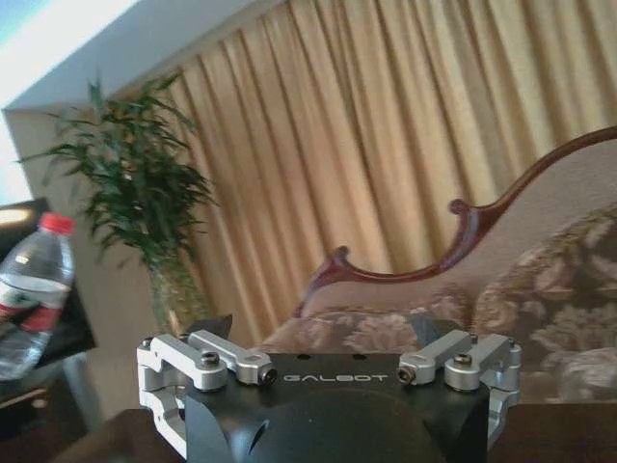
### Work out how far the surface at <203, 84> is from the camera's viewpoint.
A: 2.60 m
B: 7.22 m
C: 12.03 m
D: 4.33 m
A

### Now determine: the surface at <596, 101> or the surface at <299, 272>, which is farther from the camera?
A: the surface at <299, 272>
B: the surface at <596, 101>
A

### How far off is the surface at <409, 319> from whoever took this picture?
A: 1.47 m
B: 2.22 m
A

